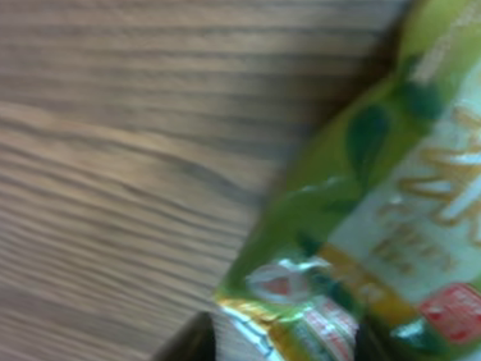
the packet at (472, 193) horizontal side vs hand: right
